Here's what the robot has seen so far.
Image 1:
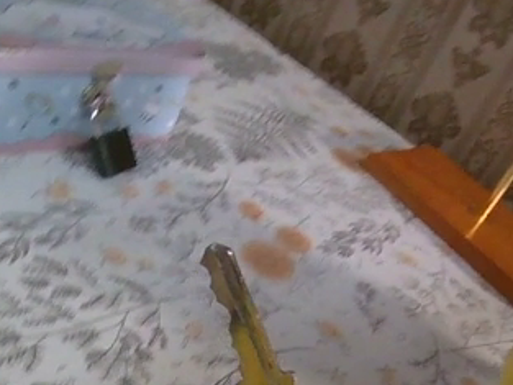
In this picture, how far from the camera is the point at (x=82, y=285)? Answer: 35.2 cm
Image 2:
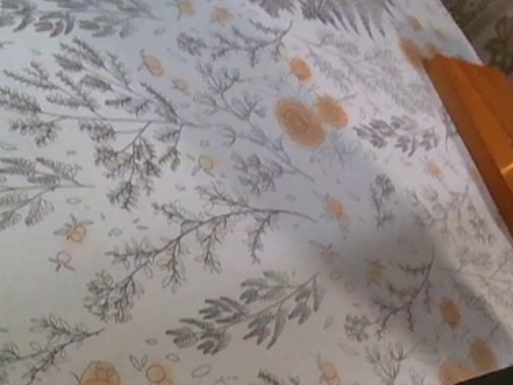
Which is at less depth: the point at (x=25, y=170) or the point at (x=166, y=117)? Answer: the point at (x=25, y=170)
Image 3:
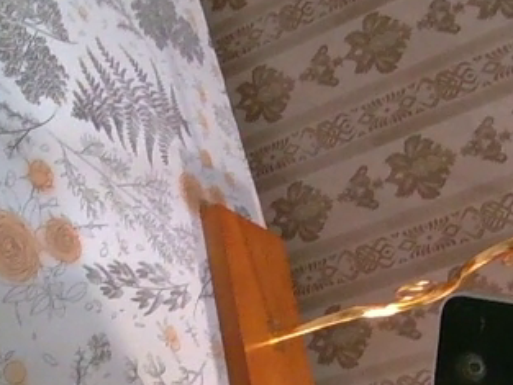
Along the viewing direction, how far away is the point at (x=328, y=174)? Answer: 69.0 cm
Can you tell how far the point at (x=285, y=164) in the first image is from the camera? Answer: 56.2 cm
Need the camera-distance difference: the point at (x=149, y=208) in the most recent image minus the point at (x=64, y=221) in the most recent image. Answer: 8.9 cm
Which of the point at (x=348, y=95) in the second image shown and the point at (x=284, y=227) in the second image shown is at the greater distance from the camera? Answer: the point at (x=348, y=95) in the second image shown
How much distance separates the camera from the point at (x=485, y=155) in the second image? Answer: 55.0 cm
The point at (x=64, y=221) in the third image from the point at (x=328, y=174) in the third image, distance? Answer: 36.9 cm
